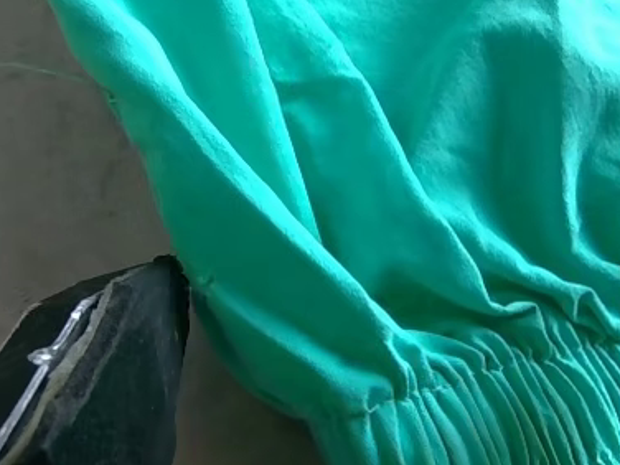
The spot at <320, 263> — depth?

92 millimetres

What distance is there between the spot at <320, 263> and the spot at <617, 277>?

57 millimetres

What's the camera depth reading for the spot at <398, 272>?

103 millimetres

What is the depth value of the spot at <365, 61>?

114 millimetres

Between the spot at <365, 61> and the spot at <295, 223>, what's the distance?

38 millimetres

